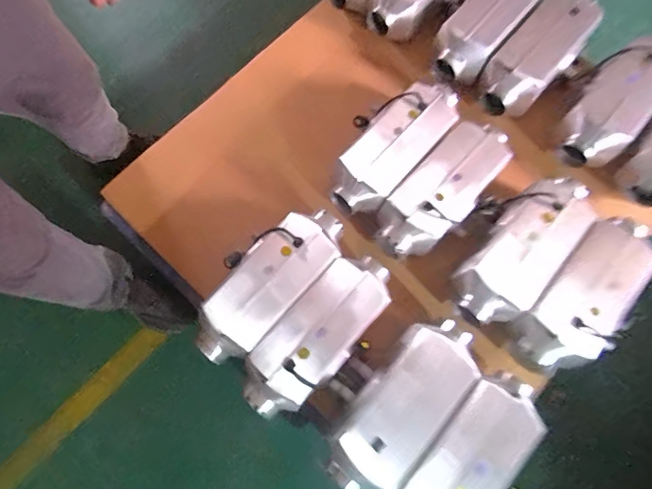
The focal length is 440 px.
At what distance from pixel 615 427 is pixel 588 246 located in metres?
0.553

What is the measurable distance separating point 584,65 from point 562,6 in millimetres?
155

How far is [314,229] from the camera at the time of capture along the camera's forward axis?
0.919 metres

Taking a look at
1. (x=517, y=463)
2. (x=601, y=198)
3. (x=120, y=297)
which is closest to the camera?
(x=517, y=463)

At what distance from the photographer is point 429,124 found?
1.023 m

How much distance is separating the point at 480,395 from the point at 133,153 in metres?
1.037

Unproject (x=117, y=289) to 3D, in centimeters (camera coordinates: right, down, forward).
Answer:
(-49.8, 10.7, 100.2)

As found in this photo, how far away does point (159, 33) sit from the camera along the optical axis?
156.1 centimetres

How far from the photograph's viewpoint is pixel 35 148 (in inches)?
42.77

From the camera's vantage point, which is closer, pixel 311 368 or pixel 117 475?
pixel 311 368

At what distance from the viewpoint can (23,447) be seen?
1034mm

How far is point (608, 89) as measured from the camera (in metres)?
1.086

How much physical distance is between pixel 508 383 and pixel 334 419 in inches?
13.34

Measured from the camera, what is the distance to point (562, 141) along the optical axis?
111.1 centimetres

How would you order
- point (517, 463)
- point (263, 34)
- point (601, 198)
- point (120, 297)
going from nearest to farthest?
point (517, 463), point (120, 297), point (601, 198), point (263, 34)

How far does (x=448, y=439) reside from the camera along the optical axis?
0.837 metres

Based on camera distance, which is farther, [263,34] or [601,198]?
[263,34]

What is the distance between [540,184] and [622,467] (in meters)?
0.759

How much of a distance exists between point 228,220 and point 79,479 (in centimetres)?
75.5

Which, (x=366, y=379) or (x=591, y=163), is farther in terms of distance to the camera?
(x=591, y=163)

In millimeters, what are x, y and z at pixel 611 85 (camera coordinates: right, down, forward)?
(659, -371, 1083)

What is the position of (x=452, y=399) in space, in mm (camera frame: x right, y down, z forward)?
(240, 298, 868)

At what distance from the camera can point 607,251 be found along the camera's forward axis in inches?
38.69
